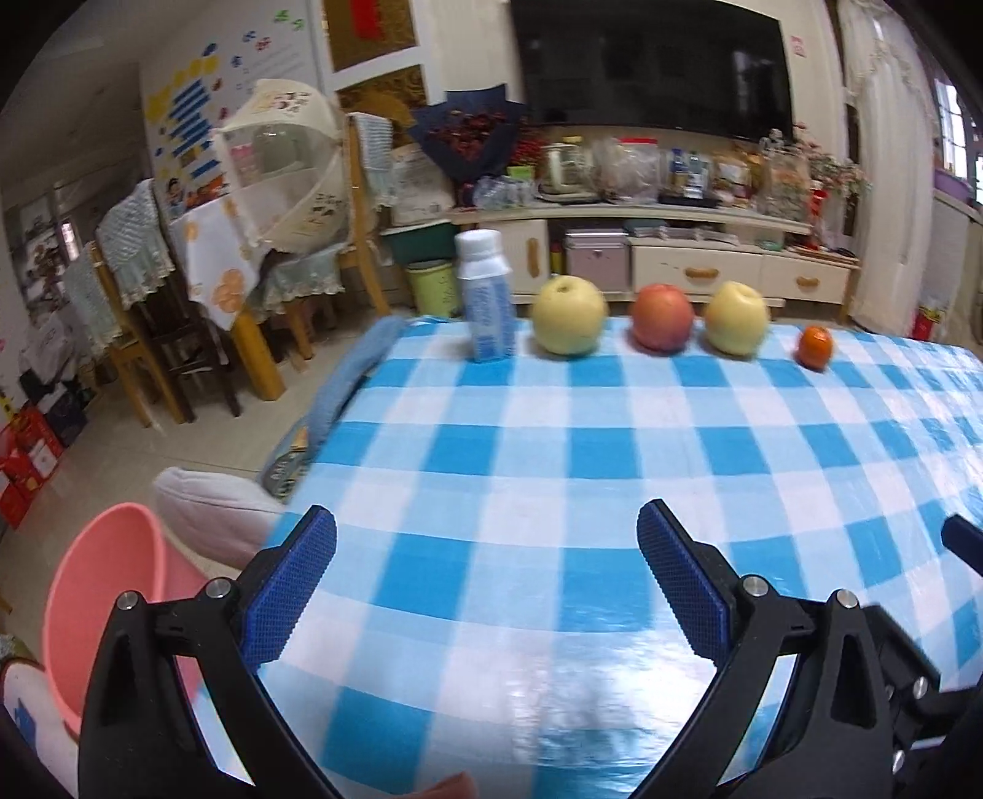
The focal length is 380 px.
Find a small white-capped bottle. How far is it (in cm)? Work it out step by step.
Position in the image: (486, 295)
Edges: (461, 297), (510, 292)
Size in pixels = sqrt((510 - 461)^2 + (297 - 292)^2) = 49 px
Real size ≈ 4.9 cm
Depth = focal length * real size / size in pixels = 380 * 4.9 / 49 = 38.0 cm
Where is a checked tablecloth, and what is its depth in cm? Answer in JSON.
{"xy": [491, 455], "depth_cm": 29.5}
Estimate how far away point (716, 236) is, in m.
1.142
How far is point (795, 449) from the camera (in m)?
0.240
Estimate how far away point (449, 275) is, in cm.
147.4
